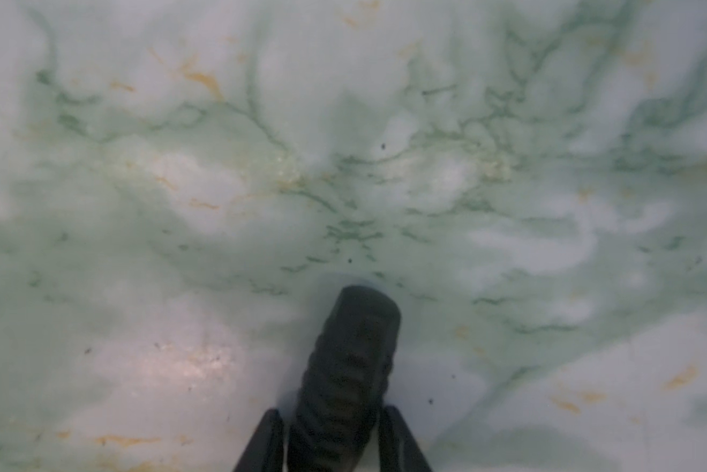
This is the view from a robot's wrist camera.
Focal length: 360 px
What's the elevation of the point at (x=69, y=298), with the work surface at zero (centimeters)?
0.0
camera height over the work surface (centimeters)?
8.6
